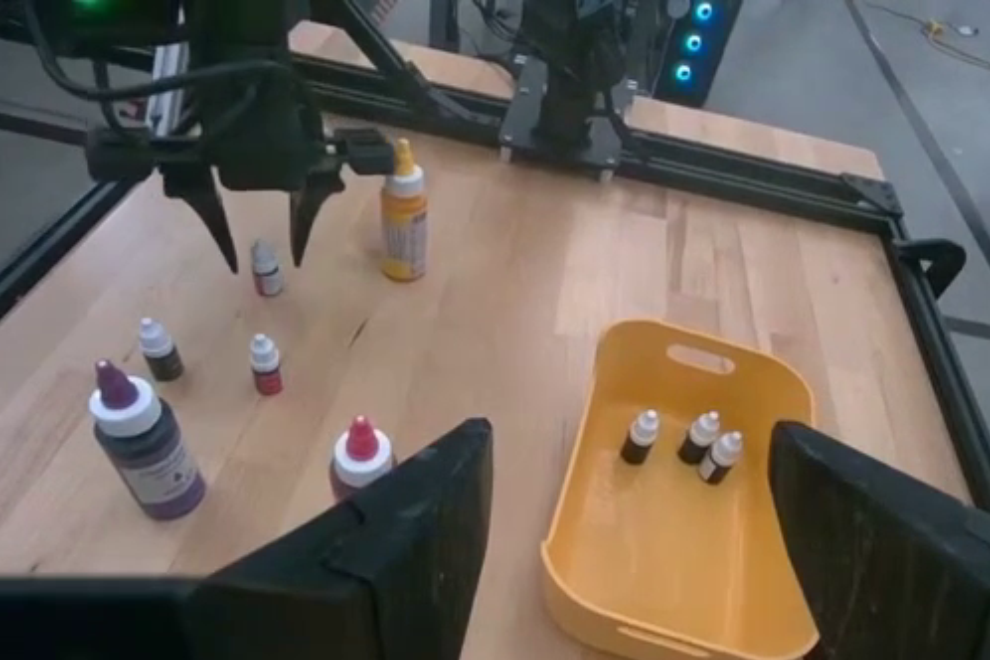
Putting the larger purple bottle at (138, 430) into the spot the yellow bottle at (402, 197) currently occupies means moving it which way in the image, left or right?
right
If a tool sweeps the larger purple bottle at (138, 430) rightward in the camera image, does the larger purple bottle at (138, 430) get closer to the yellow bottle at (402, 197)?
yes
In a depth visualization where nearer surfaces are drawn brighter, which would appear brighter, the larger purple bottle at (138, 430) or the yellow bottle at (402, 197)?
the larger purple bottle
